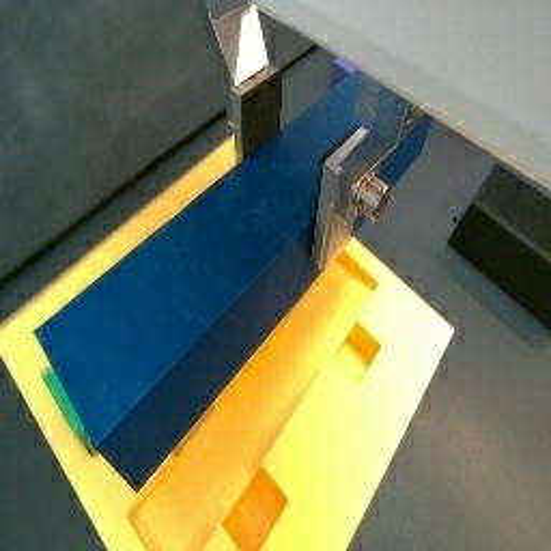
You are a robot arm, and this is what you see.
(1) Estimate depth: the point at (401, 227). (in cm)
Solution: 36.3 cm
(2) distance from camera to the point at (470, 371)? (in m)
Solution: 0.295 m
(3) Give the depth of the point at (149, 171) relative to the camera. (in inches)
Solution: 14.6 in
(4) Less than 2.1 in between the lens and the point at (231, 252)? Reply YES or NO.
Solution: NO
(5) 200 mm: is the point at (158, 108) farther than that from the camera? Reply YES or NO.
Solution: YES
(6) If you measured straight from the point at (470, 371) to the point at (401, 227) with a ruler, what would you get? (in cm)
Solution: 12.8 cm
